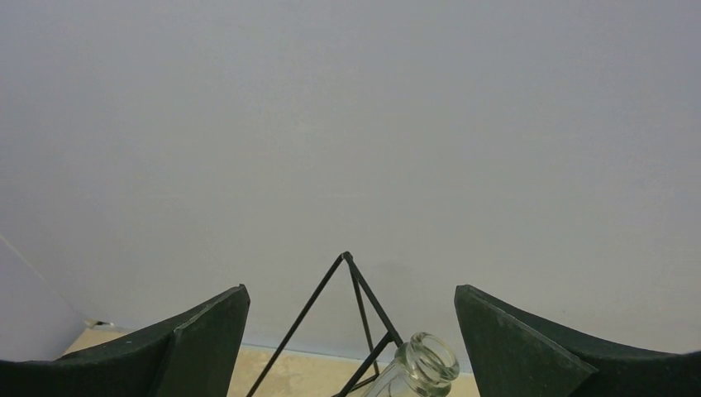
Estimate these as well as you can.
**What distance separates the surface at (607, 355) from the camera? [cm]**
Roughly 6.5 cm.

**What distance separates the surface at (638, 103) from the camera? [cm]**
Roughly 21.8 cm.

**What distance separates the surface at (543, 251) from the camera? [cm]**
Roughly 30.2 cm.

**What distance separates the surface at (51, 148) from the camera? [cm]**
Roughly 36.5 cm.

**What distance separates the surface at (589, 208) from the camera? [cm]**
Roughly 26.8 cm.

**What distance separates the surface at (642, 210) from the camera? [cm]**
Roughly 25.9 cm.

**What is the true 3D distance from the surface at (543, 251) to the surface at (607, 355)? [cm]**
The distance is about 26.3 cm.

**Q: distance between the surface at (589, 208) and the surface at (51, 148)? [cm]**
I'd say 50.3 cm.

